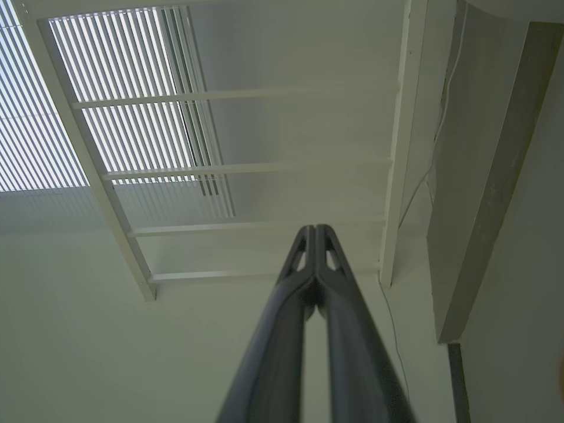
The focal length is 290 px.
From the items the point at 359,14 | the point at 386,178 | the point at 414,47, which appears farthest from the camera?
the point at 386,178

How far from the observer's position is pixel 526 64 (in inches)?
19.88

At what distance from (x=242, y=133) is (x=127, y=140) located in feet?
1.158

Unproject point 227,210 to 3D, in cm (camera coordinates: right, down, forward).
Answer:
(-20.5, -0.5, 110.3)

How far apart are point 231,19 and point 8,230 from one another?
124.9 cm

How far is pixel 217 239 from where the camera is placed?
3.597 ft

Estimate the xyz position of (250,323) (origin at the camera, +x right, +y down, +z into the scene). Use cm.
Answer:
(-10.9, 39.3, 101.9)

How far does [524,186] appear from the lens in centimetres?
60.6

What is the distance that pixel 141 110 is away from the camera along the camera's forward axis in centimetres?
80.4

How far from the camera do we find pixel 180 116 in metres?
0.817

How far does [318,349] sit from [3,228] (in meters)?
1.375

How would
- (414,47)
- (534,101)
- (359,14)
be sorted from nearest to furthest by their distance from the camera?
(534,101) < (414,47) < (359,14)

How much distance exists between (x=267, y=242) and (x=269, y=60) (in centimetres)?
61.5

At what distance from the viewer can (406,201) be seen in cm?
103.9

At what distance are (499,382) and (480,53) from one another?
2.863ft

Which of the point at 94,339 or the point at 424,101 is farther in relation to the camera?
the point at 94,339

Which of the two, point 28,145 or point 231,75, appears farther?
point 28,145

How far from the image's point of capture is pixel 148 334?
1051 millimetres

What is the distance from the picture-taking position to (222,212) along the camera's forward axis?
110.5 centimetres

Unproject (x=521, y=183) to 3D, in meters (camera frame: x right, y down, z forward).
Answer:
(0.557, -0.066, 0.612)

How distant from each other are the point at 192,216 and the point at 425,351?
0.963 m

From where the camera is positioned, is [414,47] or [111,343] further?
[111,343]

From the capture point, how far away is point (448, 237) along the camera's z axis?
84.2 cm
